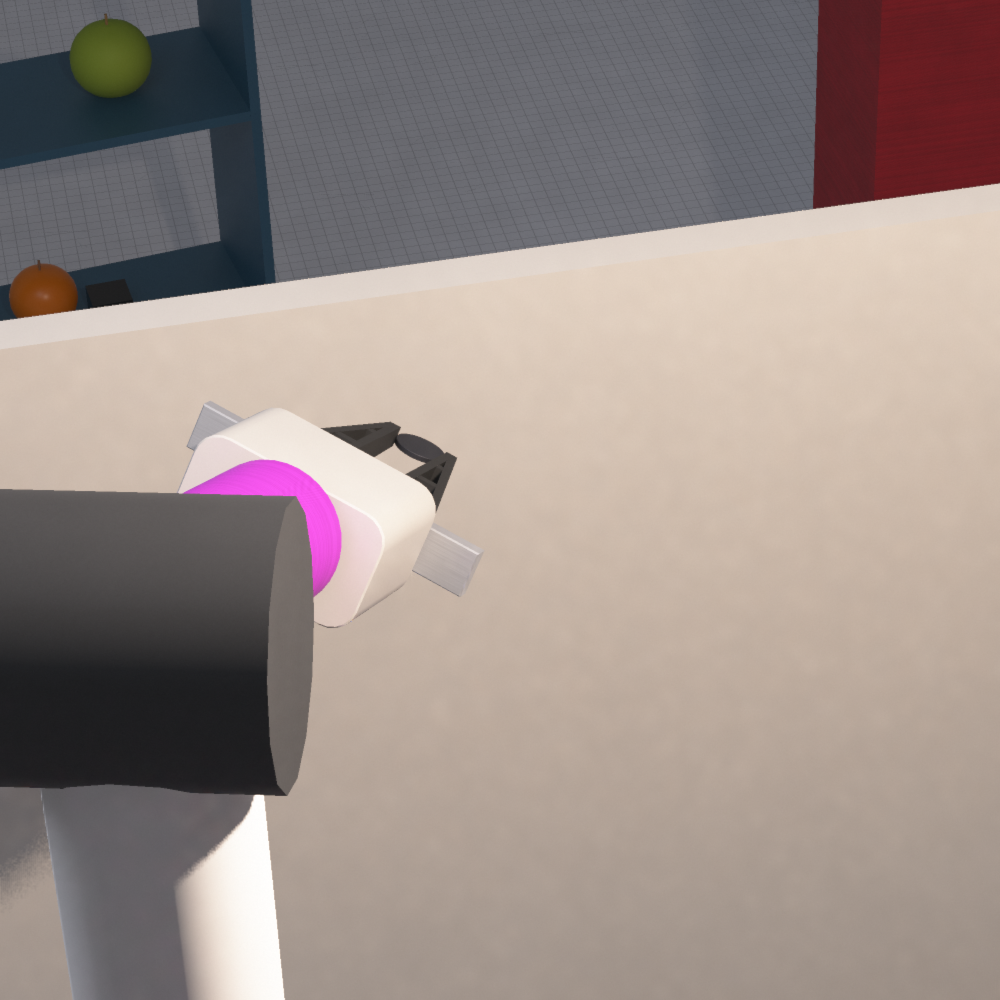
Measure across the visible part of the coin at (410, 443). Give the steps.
True size ≈ 1.5 cm
Edge pixels: (396, 437), (435, 456)
Size in the image = √((435 − 396)² + (456 − 437)²) = 43 px
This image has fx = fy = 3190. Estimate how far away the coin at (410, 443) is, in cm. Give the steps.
Depth = focal length × true size / size in the image = 3190 × 1.5 / 43 = 111.3 cm
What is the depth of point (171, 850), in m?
0.634
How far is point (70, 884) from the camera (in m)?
0.649
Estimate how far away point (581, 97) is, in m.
3.797
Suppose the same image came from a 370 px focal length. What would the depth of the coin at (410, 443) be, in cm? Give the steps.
Depth = focal length × true size / size in the image = 370 × 1.5 / 43 = 12.9 cm
